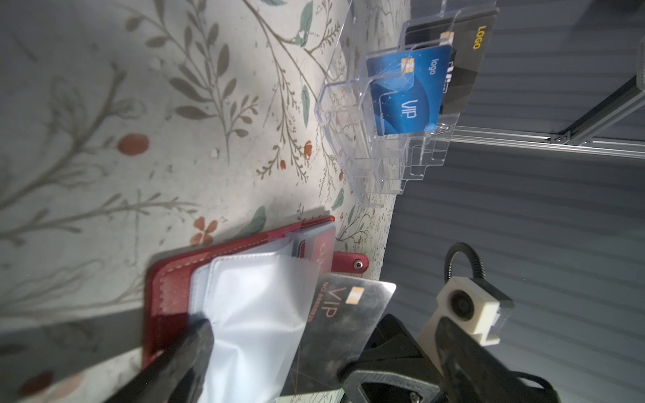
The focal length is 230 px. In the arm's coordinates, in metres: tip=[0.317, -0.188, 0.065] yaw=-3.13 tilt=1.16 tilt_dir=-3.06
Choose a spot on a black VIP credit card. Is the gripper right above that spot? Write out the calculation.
Black VIP credit card: pixel (350, 300)
Going straight down, the gripper lands at: (257, 302)
Offset right in the image ≈ 0.024 m
Offset up in the image ≈ -0.005 m
Image right, in the arm's axes = (cos(yaw), sin(yaw)) = (cos(-3.13), sin(-3.13)) = (-1.000, -0.012)
Image up, in the arm's axes = (-sin(yaw), cos(yaw)) = (0.012, -1.000)
Move = offset right · image right + offset up · image up = 0.024 · (-1.000, -0.012) + (-0.005) · (0.012, -1.000) = (-0.024, 0.005) m
New position = tip + move = (0.317, -0.188) + (-0.024, 0.005) = (0.293, -0.183) m
Distance to move = √((-0.024)² + 0.005²) = 0.025 m
Lined up (within 0.02 m)? 0.025 ≥ 0.02, so no
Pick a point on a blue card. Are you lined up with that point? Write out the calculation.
Blue card: pixel (408, 94)
Going straight down, the gripper lands at: (257, 302)
Offset right in the image ≈ 0.144 m
Offset up in the image ≈ 0.086 m
Image right, in the arm's axes = (cos(yaw), sin(yaw)) = (cos(-3.13), sin(-3.13)) = (-1.000, -0.012)
Image up, in the arm's axes = (-sin(yaw), cos(yaw)) = (0.012, -1.000)
Move = offset right · image right + offset up · image up = 0.144 · (-1.000, -0.012) + 0.086 · (0.012, -1.000) = (-0.143, -0.088) m
New position = tip + move = (0.317, -0.188) + (-0.143, -0.088) = (0.174, -0.276) m
Distance to move = √((-0.143)² + (-0.088)²) = 0.168 m
Lined up (within 0.02 m)? 0.168 ≥ 0.02, so no
